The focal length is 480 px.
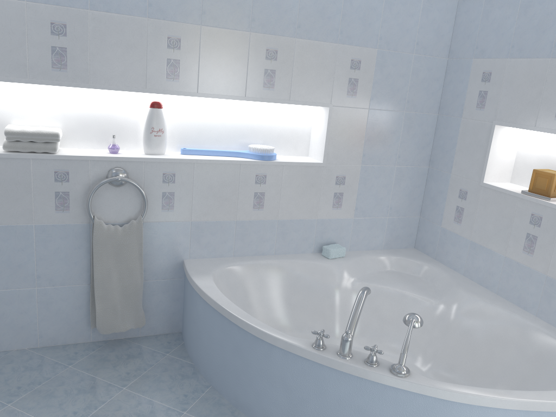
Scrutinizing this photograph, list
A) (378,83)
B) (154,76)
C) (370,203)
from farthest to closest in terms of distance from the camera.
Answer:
(370,203) > (378,83) > (154,76)

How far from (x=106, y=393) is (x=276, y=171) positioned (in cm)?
140

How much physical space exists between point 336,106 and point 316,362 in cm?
147

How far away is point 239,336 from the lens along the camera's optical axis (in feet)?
6.90

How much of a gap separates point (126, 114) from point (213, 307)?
110 centimetres

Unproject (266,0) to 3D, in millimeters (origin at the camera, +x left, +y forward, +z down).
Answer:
(56, 2426, -1047)

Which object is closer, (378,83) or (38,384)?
(38,384)

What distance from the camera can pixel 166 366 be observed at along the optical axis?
243 centimetres

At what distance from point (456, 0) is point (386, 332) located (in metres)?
1.97

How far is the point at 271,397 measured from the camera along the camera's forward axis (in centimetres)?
203

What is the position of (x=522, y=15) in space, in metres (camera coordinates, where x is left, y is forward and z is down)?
(-1.23, 2.42, -0.97)

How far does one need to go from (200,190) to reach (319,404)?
1.24 m

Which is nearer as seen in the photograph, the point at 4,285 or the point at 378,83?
the point at 4,285

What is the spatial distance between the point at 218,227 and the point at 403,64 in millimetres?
1434

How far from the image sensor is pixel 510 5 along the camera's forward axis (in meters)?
2.49

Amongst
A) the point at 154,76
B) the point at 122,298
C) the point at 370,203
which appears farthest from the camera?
the point at 370,203

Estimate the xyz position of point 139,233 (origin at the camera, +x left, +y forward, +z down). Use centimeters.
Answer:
(70, 245, 13)

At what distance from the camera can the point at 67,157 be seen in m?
2.28

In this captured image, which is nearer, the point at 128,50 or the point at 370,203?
the point at 128,50

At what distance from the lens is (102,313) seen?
8.09 feet

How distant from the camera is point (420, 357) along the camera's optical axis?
8.56 feet

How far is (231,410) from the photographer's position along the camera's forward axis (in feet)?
7.10

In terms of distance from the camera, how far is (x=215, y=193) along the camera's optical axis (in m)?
2.61
